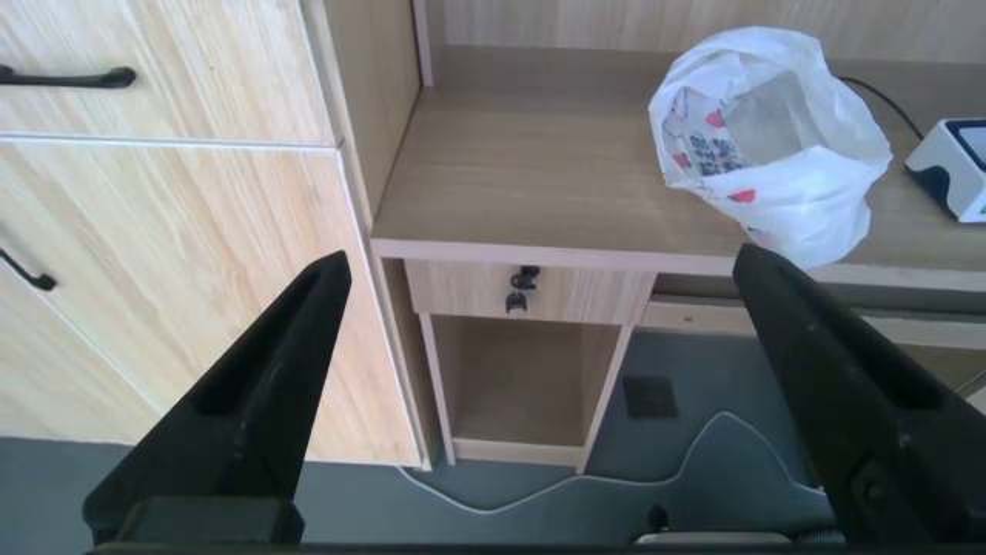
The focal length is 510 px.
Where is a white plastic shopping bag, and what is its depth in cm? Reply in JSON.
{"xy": [772, 144], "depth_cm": 62.5}
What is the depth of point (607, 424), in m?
1.060
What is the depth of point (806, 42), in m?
0.592
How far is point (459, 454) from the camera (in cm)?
99.4
